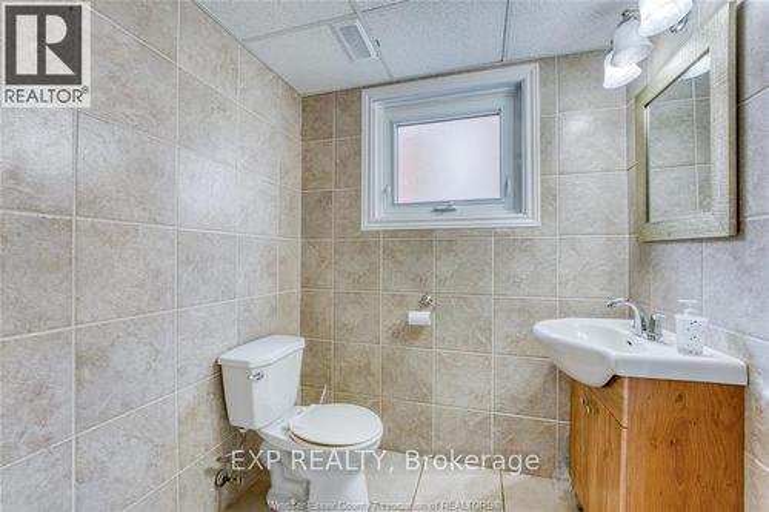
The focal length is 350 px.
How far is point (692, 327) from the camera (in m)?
1.019
